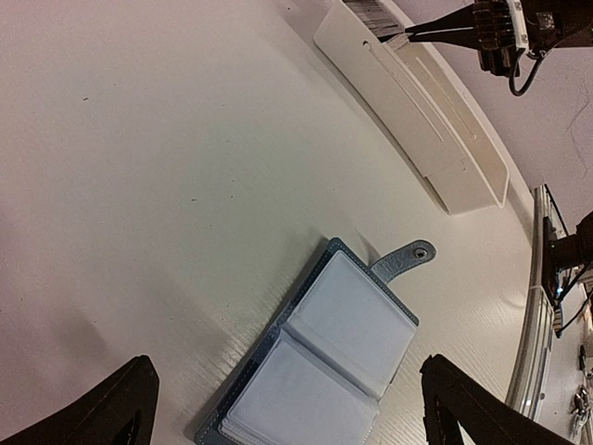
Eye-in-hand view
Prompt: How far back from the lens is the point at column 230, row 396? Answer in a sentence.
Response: Relative to the camera, the point at column 230, row 396 sits at a depth of 154 mm.

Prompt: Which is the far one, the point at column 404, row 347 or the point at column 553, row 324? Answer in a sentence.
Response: Between the point at column 404, row 347 and the point at column 553, row 324, the more distant from the lens is the point at column 553, row 324.

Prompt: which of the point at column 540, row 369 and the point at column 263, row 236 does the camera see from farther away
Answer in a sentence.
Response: Of the point at column 540, row 369 and the point at column 263, row 236, the one with the larger depth is the point at column 540, row 369.

